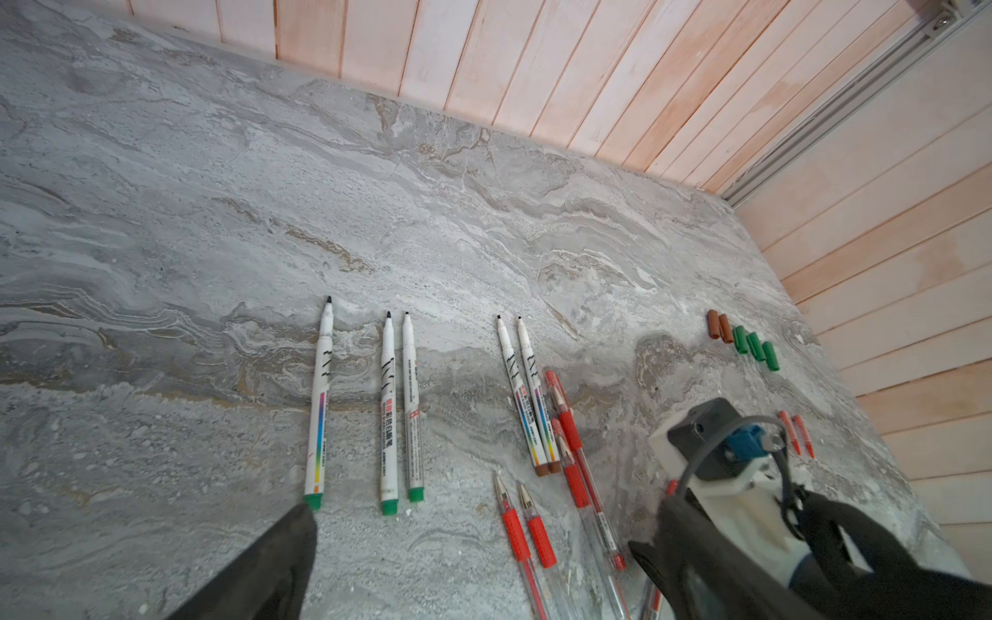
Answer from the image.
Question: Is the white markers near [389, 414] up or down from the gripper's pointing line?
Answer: down

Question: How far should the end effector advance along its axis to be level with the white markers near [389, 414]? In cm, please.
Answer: 11.8 cm

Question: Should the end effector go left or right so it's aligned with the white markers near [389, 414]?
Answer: left

